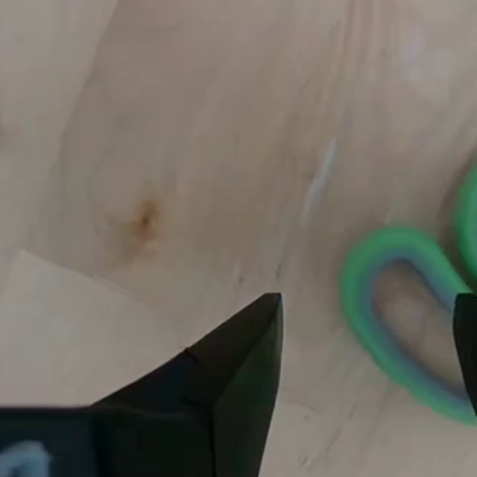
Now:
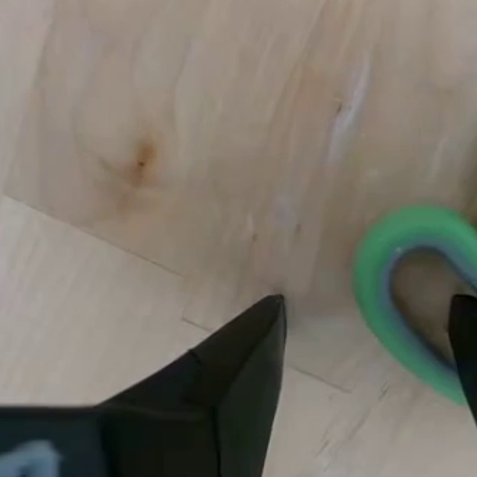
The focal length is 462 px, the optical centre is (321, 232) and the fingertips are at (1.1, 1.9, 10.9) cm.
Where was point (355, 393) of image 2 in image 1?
[328, 414]
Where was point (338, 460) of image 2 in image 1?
[316, 474]
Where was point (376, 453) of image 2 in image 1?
[351, 467]
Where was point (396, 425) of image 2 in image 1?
[365, 442]
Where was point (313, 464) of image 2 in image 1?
out of view
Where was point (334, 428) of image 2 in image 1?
[311, 445]
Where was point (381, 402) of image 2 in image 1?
[350, 422]
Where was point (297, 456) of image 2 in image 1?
[281, 468]
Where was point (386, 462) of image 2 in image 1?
[362, 474]
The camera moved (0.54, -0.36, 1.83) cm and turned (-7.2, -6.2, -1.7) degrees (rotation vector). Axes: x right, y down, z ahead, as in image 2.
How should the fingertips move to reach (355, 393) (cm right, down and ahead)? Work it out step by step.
Same point in image 1: (328, 414)
Lens distortion: small
Corrected for the turn = (328, 414) rotated by (7.2, 6.2, 1.7) degrees = (373, 352)
Parallax in y = 352 - 393 = -41 px
Pixels from centre = 352 - 232 = 120 px
Depth = (focal length * move down - pixels from centre * move ahead) / parallax = (462 * (-0.36) - 120 * 1.83) / (-41) = (-166.32 - 219.6) / (-41) = -385.92 / (-41) = 9.4 cm
Right of the camera = (x - centre x) * depth / focal length = (355 - 321) * 9.4 / 462 = 0.7 cm
Down from the camera = (y - centre y) * depth / focal length = (393 - 232) * 9.4 / 462 = 3.3 cm
Offset = (right, down, depth) - fingertips = (0.7, 3.3, 9.4) - (1.1, 1.9, 10.9) = (-0.4, 1.4, -1.5) cm
Between the fingers? yes
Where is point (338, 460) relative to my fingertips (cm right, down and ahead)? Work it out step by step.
Same point in image 1: (316, 474)
Lens distortion: small
Corrected for the turn = (316, 474) rotated by (7.2, 6.2, 1.7) degrees = (359, 405)
Parallax in y = 405 - 460 = -55 px
Pixels from centre = 405 - 232 = 173 px
Depth = (focal length * move down - pixels from centre * move ahead) / parallax = (462 * (-0.36) - 173 * 1.83) / (-55) = (-166.32 - 316.59) / (-55) = -482.91 / (-55) = 8.8 cm
Right of the camera = (x - centre x) * depth / focal length = (338 - 321) * 8.8 / 462 = 0.3 cm
Down from the camera = (y - centre y) * depth / focal length = (460 - 232) * 8.8 / 462 = 4.3 cm
Offset = (right, down, depth) - fingertips = (0.3, 4.3, 8.8) - (1.1, 1.9, 10.9) = (-0.8, 2.4, -2.1) cm
Between the fingers? maybe
